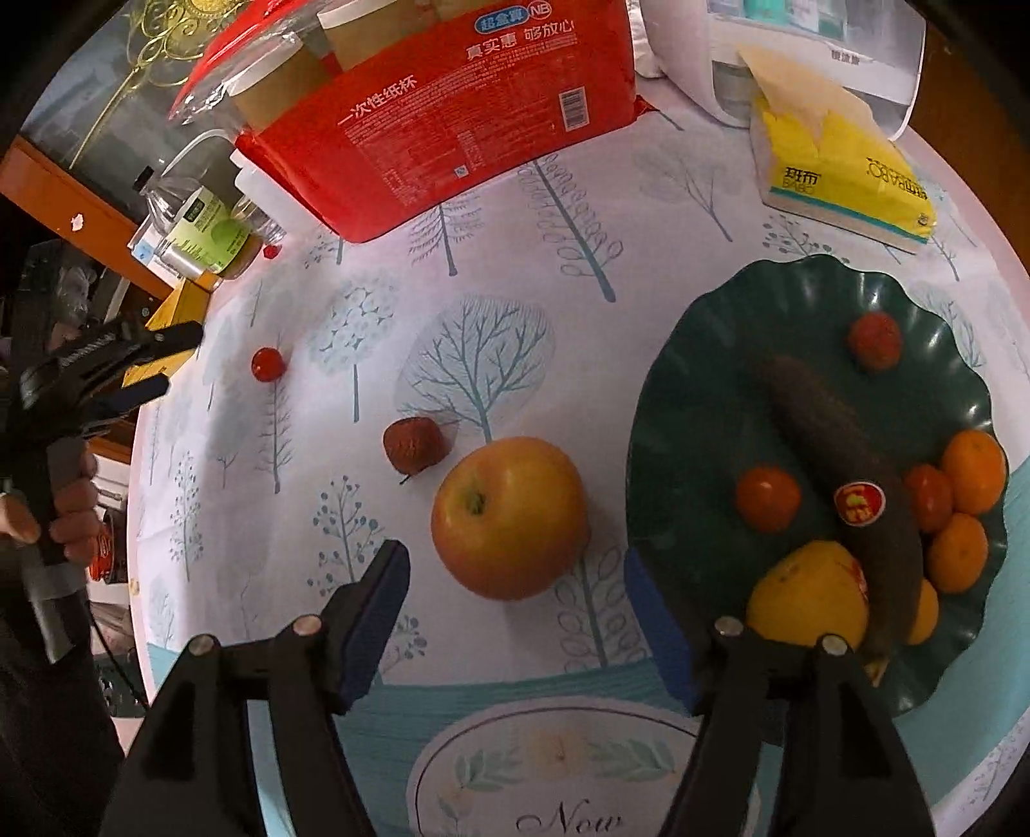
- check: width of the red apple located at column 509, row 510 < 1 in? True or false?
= False
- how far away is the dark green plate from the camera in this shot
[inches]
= 6
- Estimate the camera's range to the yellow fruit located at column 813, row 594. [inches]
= 4
